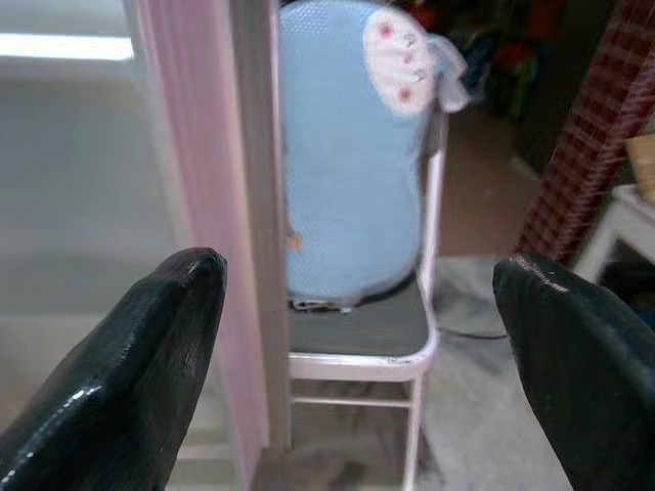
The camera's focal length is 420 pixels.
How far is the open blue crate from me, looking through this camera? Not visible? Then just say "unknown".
unknown

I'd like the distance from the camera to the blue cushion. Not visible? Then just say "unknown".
0.629 meters

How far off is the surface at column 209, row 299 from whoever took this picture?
0.088 meters

